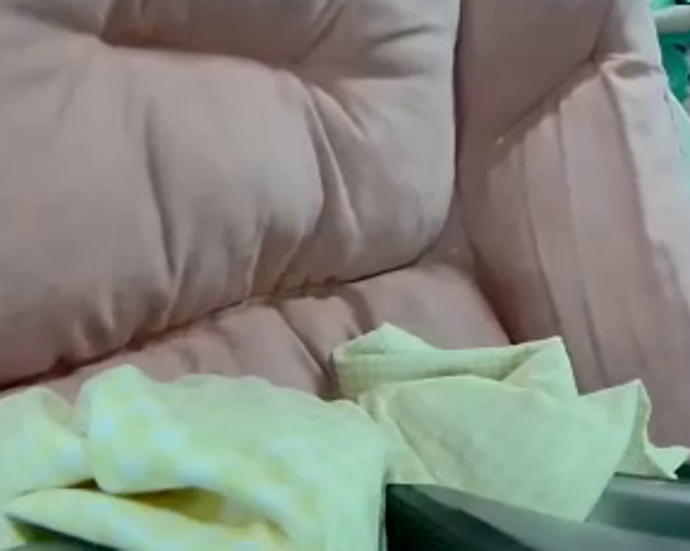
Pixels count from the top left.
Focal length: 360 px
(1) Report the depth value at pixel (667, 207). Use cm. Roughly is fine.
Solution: 20 cm.
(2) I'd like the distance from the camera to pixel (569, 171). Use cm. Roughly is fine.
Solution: 23 cm.
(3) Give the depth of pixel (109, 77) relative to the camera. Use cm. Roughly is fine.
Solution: 13 cm.
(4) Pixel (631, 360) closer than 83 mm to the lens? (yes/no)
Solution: No.
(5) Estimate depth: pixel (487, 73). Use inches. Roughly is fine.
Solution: 9 in.
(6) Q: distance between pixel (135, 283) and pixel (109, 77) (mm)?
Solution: 88 mm.
